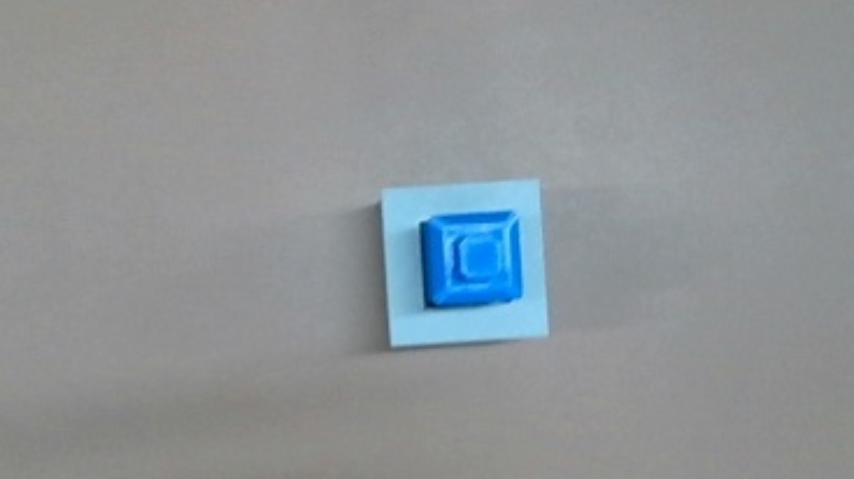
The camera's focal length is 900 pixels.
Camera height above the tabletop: 592mm
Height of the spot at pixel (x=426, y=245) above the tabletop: 87mm
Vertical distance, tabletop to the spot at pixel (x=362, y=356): 0mm
